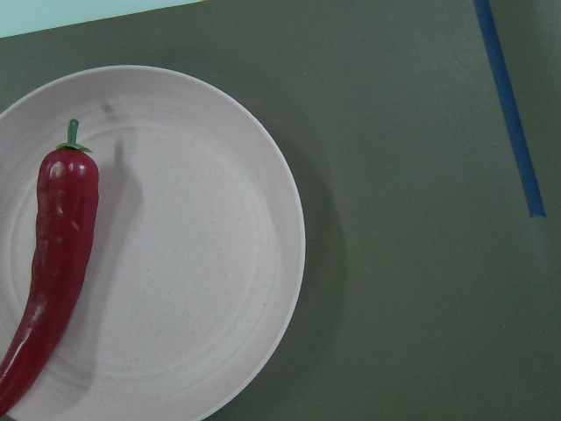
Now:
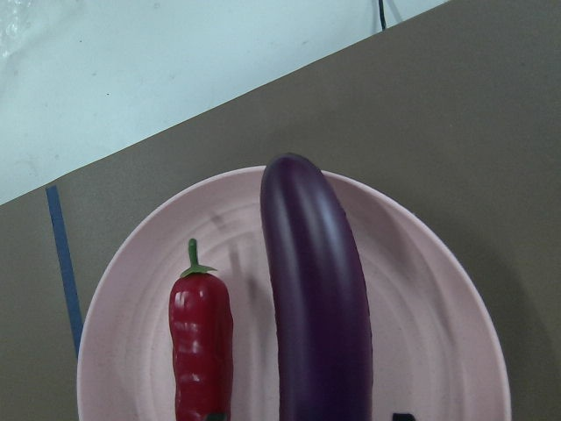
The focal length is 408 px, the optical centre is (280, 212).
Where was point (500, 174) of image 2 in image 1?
[333, 118]
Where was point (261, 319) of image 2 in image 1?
[127, 202]
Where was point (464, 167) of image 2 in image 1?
[309, 108]
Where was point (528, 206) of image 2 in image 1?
[347, 143]
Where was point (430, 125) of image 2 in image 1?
[291, 71]
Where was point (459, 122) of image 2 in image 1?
[312, 73]
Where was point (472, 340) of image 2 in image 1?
[288, 227]
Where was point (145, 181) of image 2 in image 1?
[35, 69]
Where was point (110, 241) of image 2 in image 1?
out of view
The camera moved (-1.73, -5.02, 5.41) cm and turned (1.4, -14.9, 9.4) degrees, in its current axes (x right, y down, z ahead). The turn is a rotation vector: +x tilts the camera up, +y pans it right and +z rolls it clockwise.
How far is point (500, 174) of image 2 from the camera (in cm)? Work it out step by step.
Same point in image 1: (333, 118)
Lens distortion: small
Corrected for the turn = (333, 118) rotated by (-1.4, 14.9, -9.4) degrees = (429, 106)
Shift in x = 429 - 500 = -71 px
Pixels from centre = 429 - 280 = 149 px
Depth = (focal length · move right - pixels from centre · move ahead) / shift = (408 · (-1.73) - 149 · 5.41) / (-71) = (-705.84 - 806.09) / (-71) = -1511.93 / (-71) = 21.3 cm
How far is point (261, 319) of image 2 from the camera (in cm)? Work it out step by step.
Same point in image 1: (127, 202)
Lens distortion: small
Corrected for the turn = (127, 202) rotated by (-1.4, 14.9, -9.4) degrees = (240, 228)
Shift in y = 228 - 319 = -91 px
Pixels from centre = 228 - 212 = 16 px
Depth = (focal length · move down - pixels from centre · move ahead) / shift = (408 · (-5.02) - 16 · 5.41) / (-91) = (-2048.16 - 86.56) / (-91) = -2134.72 / (-91) = 23.5 cm
